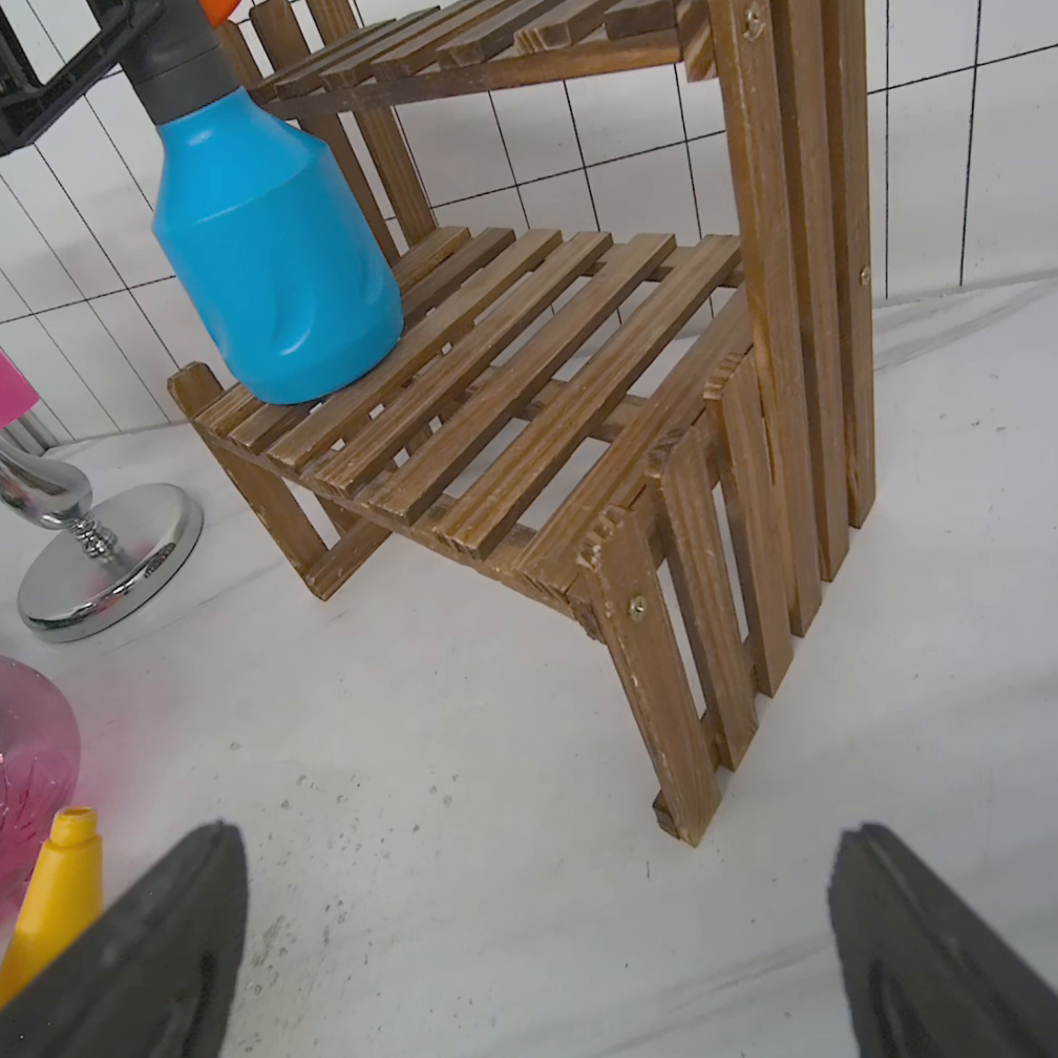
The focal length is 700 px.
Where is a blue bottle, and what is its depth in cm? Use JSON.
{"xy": [265, 233], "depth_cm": 31.1}
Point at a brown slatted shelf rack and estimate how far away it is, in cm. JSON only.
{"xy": [544, 356], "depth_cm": 32.9}
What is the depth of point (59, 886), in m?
0.27
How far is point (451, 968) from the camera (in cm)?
29.3
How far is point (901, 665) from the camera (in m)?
0.33
